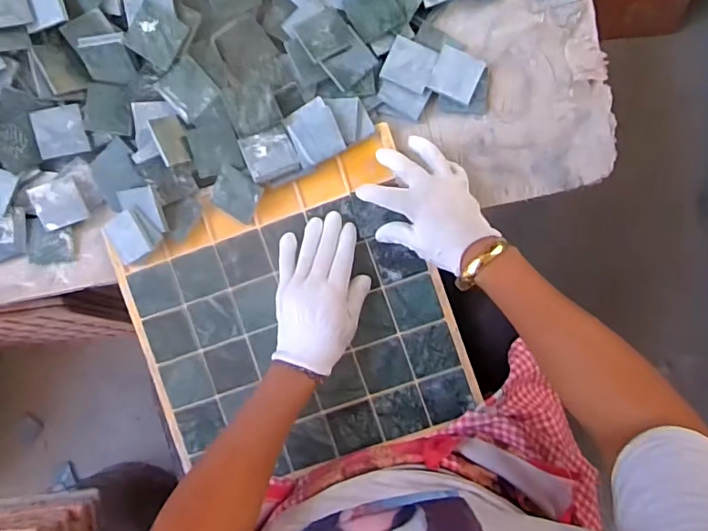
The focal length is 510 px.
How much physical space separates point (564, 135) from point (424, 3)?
204mm

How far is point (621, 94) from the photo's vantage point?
1105mm

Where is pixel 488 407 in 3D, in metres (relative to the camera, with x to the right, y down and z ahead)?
(0.140, 0.147, 0.529)

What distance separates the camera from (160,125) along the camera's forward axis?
53.0cm

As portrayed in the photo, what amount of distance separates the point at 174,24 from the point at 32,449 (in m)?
0.97

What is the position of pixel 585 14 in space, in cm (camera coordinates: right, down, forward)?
(25.0, -27.2, 55.2)

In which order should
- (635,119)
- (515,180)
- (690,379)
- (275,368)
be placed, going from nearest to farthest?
(275,368) → (515,180) → (690,379) → (635,119)

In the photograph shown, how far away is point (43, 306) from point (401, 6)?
2.174 ft

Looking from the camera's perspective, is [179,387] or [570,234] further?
[570,234]

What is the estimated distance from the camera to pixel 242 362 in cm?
55.3

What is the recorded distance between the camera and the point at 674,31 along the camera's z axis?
102.7cm

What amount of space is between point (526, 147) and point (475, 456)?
32.2cm

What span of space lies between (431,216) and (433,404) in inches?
7.99

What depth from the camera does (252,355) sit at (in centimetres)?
55.1

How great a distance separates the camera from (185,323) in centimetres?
56.0

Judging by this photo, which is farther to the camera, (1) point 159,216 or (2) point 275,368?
(1) point 159,216

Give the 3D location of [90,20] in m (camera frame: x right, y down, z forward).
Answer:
(-0.273, -0.254, 0.529)

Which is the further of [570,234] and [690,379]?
[570,234]

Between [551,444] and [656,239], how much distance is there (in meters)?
0.77

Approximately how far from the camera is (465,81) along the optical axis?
1.750ft

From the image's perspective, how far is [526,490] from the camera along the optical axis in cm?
49.7

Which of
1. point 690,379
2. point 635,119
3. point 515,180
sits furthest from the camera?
point 635,119

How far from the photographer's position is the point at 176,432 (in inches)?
21.91
